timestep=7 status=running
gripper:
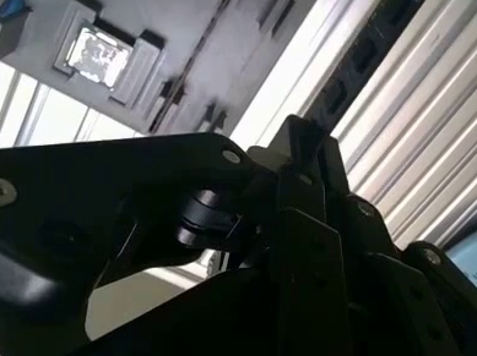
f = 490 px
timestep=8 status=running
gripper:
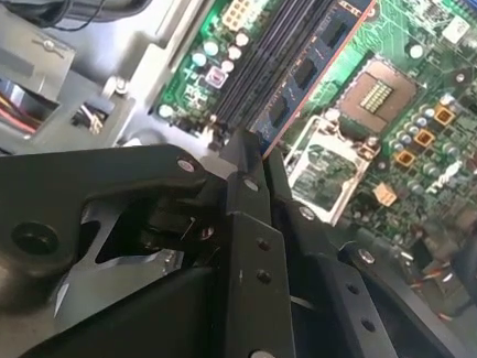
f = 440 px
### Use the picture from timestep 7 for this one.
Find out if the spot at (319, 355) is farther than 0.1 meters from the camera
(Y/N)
N

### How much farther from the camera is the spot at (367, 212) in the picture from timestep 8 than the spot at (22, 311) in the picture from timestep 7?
0.259 meters

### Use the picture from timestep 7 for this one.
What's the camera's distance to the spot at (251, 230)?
0.111 meters

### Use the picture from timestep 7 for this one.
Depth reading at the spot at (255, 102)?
0.371 meters

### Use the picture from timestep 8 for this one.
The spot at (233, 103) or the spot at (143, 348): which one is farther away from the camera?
the spot at (233, 103)

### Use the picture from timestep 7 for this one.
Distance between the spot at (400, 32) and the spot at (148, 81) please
0.257 meters

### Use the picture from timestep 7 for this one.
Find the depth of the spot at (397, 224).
0.420 meters

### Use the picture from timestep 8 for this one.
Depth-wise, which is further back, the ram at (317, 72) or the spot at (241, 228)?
the ram at (317, 72)

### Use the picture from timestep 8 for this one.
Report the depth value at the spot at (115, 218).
0.095 meters

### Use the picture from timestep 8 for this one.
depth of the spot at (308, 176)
0.313 meters

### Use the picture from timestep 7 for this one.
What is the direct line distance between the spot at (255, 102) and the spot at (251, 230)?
0.270 meters

